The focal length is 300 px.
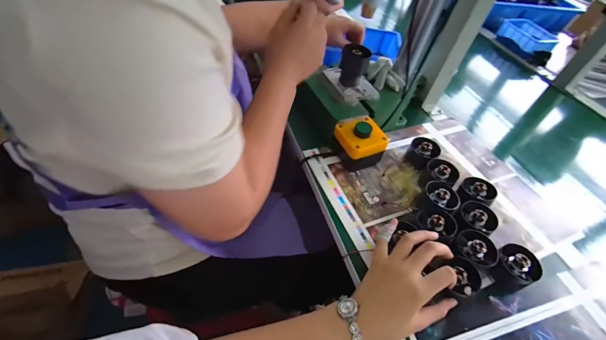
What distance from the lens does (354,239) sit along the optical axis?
411 mm

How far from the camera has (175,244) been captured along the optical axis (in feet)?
1.444

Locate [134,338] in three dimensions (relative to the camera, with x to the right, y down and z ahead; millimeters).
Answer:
(-181, 181, 312)

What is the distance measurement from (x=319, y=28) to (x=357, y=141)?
17.6 cm

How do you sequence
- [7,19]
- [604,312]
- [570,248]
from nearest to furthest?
[7,19]
[604,312]
[570,248]

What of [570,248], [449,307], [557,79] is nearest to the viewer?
[449,307]

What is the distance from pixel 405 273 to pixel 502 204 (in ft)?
0.895

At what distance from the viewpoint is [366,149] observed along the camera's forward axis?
466 millimetres

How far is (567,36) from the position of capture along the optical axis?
1.007 m

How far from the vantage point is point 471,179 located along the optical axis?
471mm

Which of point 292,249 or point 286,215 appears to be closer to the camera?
point 292,249

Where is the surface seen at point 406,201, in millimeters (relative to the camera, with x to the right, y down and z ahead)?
(164, 51, 468)

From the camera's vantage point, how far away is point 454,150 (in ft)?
1.824

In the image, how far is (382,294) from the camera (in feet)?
1.059

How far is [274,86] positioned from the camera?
0.414 metres

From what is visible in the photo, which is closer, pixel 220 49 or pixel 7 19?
pixel 7 19

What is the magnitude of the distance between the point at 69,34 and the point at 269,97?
236 mm

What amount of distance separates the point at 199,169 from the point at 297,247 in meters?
0.304

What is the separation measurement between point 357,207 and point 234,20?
47.9cm

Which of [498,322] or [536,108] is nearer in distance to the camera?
[498,322]

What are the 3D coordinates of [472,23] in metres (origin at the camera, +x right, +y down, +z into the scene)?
(0.292, -0.253, 0.513)

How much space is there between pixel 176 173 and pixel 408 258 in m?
0.263

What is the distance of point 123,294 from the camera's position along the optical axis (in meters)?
0.588
